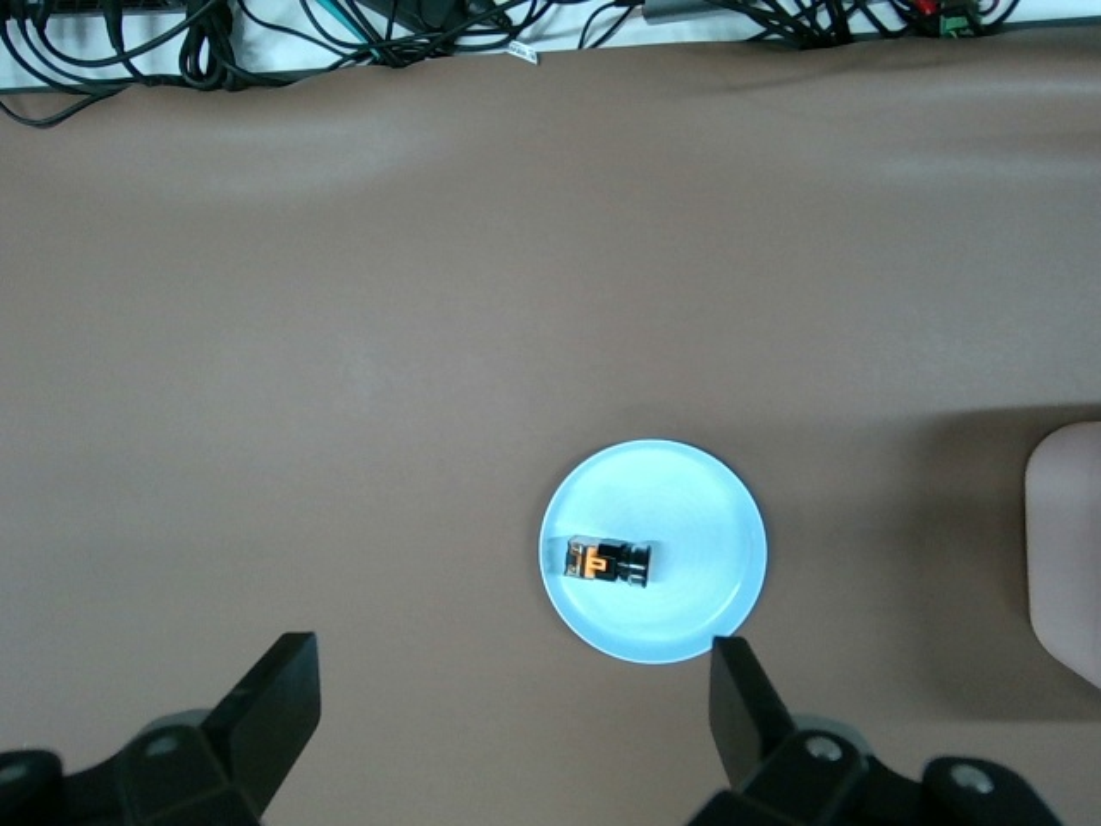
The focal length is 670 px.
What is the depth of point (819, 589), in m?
0.56
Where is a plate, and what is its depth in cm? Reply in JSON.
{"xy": [663, 494], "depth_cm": 56.4}
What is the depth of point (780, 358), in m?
0.56
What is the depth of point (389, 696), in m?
0.59
